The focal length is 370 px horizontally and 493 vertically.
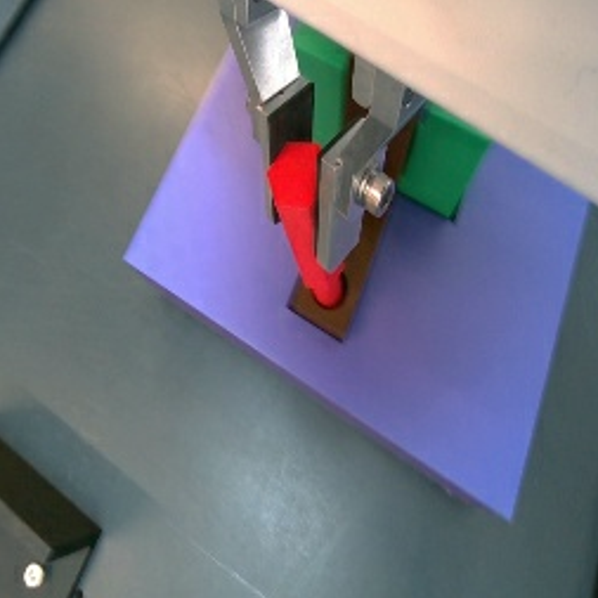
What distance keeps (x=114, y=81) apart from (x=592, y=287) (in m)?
0.387

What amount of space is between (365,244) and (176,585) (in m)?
0.193

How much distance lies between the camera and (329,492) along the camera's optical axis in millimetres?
232

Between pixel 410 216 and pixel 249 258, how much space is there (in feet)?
0.308

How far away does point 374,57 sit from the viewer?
0.077m

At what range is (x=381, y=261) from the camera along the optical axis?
0.207 m

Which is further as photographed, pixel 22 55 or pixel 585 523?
pixel 22 55

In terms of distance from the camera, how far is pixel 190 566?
22.6cm

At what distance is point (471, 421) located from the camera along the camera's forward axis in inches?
7.29

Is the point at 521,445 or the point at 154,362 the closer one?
the point at 521,445

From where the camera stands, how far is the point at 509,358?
191 mm

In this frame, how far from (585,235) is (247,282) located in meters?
0.236

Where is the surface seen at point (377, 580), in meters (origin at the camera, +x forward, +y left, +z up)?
(0.219, -0.047, -0.126)

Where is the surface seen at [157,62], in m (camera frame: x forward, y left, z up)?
(0.314, 0.123, 0.153)

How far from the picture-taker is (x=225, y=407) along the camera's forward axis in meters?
0.247

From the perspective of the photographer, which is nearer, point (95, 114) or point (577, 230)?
point (577, 230)

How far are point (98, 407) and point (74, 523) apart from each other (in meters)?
0.056

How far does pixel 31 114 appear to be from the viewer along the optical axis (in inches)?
12.19

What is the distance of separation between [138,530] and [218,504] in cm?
5.3

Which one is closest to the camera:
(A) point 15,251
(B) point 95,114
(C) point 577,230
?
(C) point 577,230

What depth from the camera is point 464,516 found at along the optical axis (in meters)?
0.225

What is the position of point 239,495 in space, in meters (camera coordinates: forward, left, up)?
(0.234, 0.038, -0.094)

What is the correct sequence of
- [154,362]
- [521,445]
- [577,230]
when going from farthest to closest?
[154,362] → [577,230] → [521,445]
